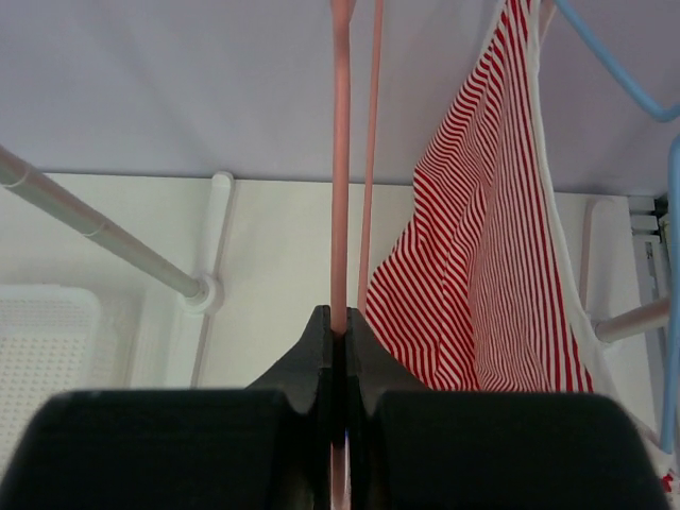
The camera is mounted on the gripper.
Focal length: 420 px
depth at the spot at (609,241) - 0.546 m.
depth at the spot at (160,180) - 0.657 m.
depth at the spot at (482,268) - 0.382 m.
